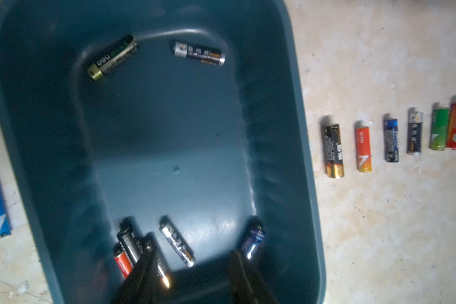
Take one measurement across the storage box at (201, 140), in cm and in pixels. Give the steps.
Physical size ≈ 16.5 cm
Edges: (12, 166), (306, 126)
Size in the image = √((306 − 12)² + (166 − 126)²) = 297 px
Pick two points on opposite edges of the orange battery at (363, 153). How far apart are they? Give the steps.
Physical size ≈ 4.4 cm
Edges: (362, 126), (364, 172)
Size in the image = √((364 − 362)² + (172 − 126)²) = 46 px
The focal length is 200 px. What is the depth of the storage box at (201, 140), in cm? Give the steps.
Depth = focal length × physical size ÷ size in the image = 200 × 16.5 ÷ 297 = 11.1 cm
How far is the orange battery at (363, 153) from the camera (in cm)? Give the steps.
Depth = focal length × physical size ÷ size in the image = 200 × 4.4 ÷ 46 = 19.1 cm
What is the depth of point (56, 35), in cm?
13.0
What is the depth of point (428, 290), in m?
0.24
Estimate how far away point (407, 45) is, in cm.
21.4
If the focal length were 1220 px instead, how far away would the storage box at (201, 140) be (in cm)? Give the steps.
Depth = focal length × physical size ÷ size in the image = 1220 × 16.5 ÷ 297 = 67.8 cm
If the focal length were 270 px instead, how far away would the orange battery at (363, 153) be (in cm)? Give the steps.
Depth = focal length × physical size ÷ size in the image = 270 × 4.4 ÷ 46 = 25.8 cm
